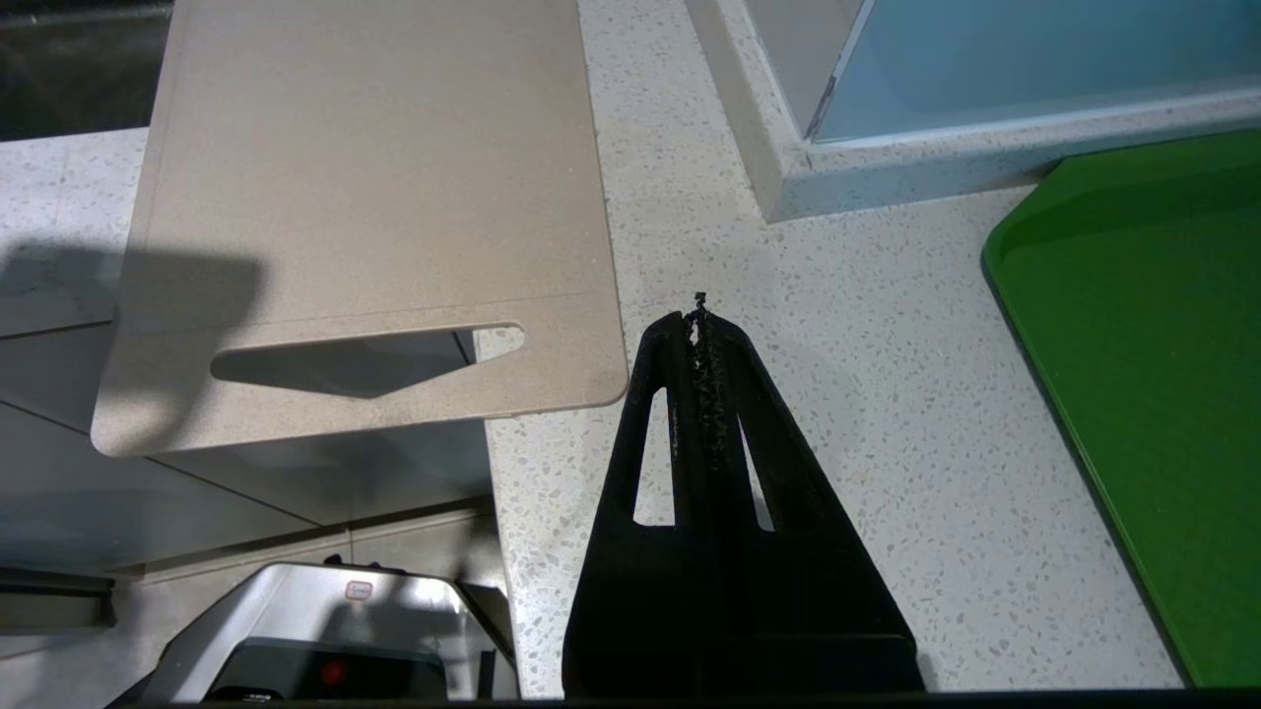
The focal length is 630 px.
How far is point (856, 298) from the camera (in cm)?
33.6
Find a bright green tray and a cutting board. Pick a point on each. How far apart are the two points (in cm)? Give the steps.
Bright green tray: pixel (1123, 254), depth ≈ 35.3 cm
Cutting board: pixel (369, 200), depth ≈ 33.3 cm
Gap in the image plane ≈ 41.9 cm
Depth gap = 35.3 - 33.3 = 2.0 cm
Total distance = √(gap in the image plane² + depth gap²) = √(41.9² + 2.0²) = 41.9 cm
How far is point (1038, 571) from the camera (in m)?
0.283
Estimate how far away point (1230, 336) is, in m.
0.335
